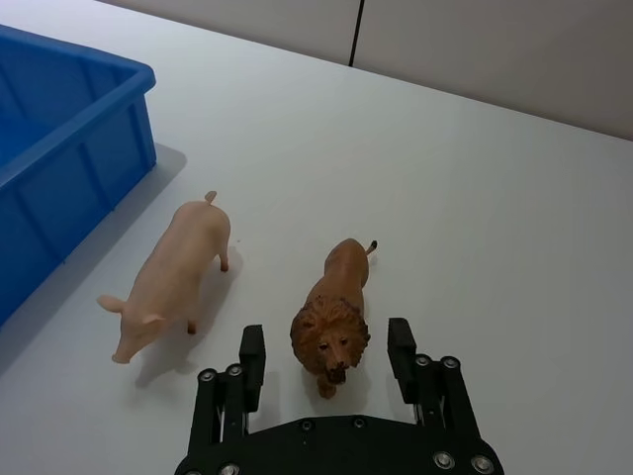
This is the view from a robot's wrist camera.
Tell me the distance from the viewpoint to the surface at x=561, y=113.
42.4 cm
Which of the surface at x=313, y=337 and the surface at x=259, y=65 is at the greater distance from the camera?
the surface at x=259, y=65
Has the surface at x=292, y=191 got more than 24 cm of space between it and the camera? (yes/no)
yes
